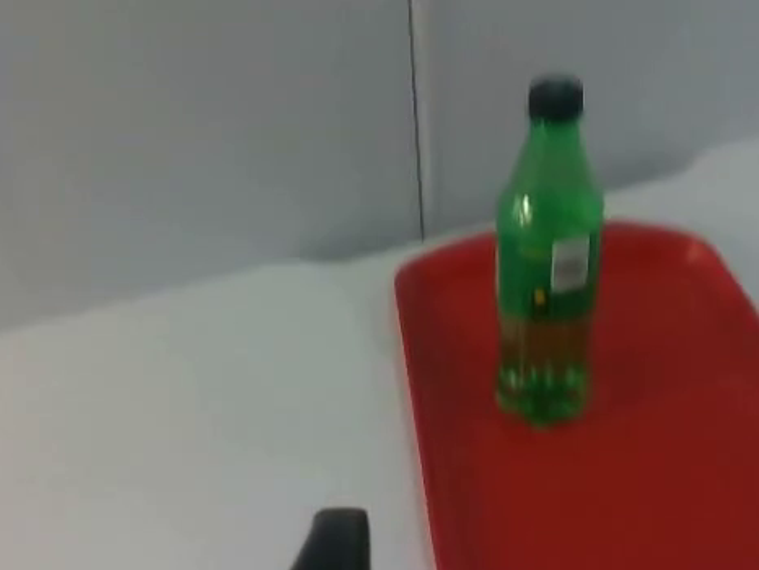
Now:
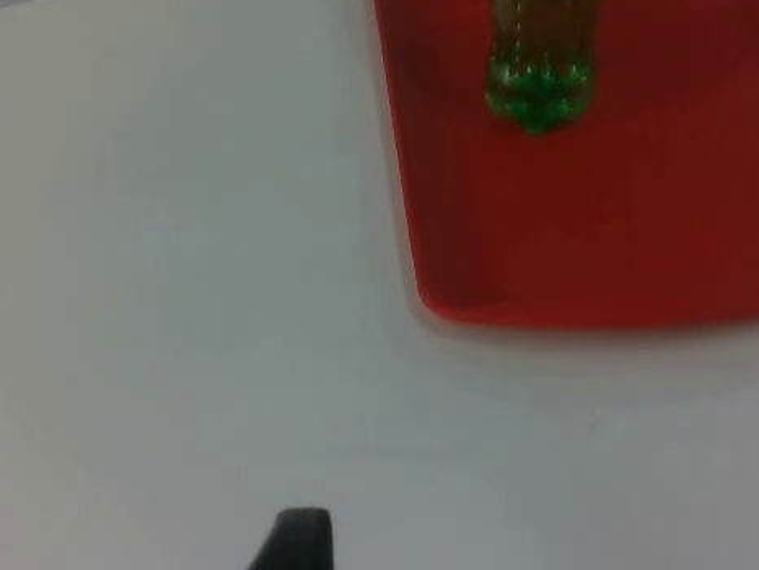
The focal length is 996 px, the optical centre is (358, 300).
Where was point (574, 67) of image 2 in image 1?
[572, 374]
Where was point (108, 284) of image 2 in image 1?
[158, 564]
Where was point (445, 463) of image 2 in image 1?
out of view
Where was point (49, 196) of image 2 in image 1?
[110, 481]
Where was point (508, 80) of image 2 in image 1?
[515, 384]
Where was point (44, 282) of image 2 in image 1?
[101, 561]
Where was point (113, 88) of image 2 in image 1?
[170, 384]
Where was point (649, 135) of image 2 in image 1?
[641, 435]
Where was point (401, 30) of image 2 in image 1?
[421, 336]
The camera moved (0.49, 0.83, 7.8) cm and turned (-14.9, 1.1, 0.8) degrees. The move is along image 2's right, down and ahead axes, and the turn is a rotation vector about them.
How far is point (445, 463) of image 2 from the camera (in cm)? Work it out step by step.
In image 1: out of view, so can't triangulate
Depth ≈ 44.8 cm
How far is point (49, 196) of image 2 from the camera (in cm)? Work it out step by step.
In image 1: (110, 481)
Lens distortion: small
With the camera's turn undone = (110, 481) rotated by (14.9, -1.1, -0.8) degrees = (94, 224)
Disparity in x = 94 - 49 = 45 px
Pixels from centre = 94 - 358 = -264 px
Depth = (focal length * move right - pixels from centre * move ahead) / disparity = (996 * 0.49 - (-264) * 7.8) / 45 = (488.04 - (-2059.2)) / 45 = 2547.24 / 45 = 56.6 cm
